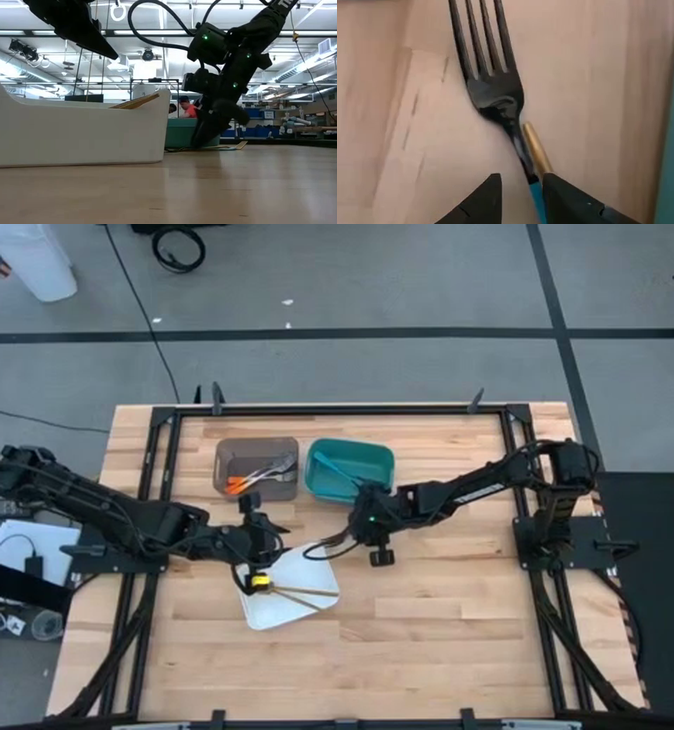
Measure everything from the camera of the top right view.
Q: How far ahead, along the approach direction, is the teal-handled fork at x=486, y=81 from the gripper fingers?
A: 2.5 centimeters
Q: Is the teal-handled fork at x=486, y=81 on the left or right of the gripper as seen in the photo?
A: Left
